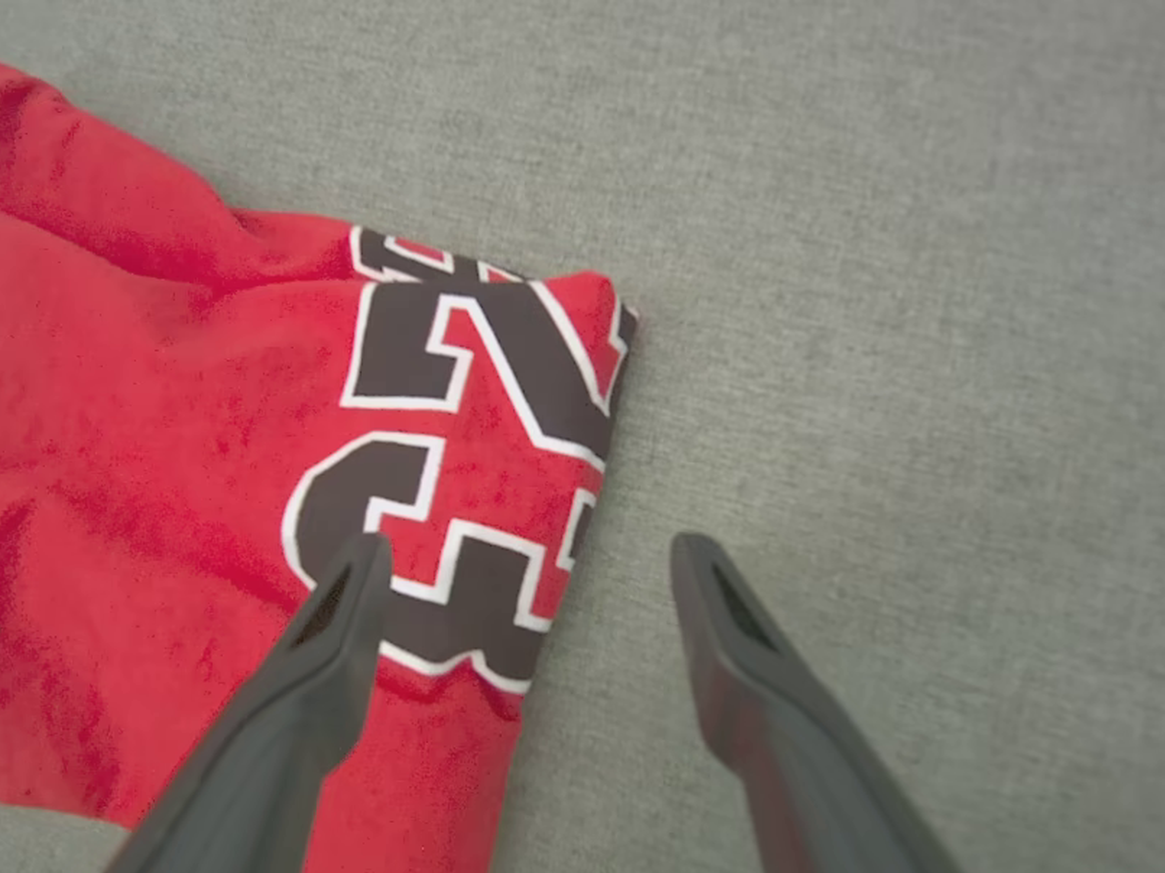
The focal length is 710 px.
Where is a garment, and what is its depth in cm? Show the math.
Location: (155, 385)
Opposite edges: (65, 810), (260, 212)
Span in the image = √((260 - 65)² + (810 - 212)²) = 629 px
Actual span ≈ 15.7 cm
Distance from the camera = focal length · actual span / span in the image = 710 · 15.7 / 629 = 17.7 cm
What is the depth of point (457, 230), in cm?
18.6
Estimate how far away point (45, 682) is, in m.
0.168
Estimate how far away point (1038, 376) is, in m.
0.160
